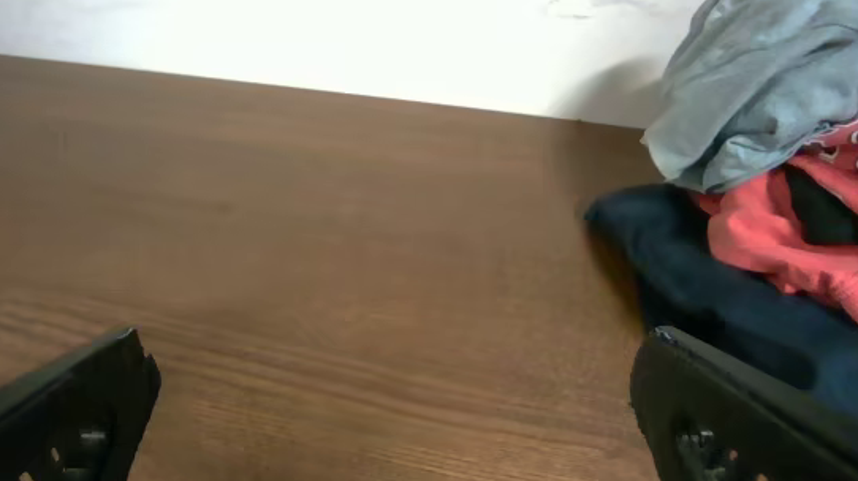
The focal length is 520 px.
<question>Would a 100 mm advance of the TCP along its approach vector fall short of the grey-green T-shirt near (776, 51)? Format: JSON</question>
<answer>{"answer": true}</answer>
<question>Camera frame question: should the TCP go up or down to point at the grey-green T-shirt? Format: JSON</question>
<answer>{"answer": "up"}</answer>
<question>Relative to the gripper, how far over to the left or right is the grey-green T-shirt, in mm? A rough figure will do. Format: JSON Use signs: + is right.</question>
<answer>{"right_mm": 228}</answer>
